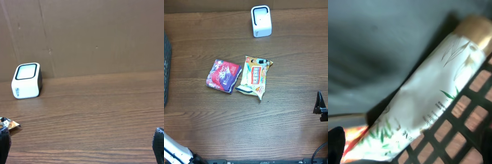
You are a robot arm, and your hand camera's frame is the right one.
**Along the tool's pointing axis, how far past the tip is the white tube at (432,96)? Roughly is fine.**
7 cm

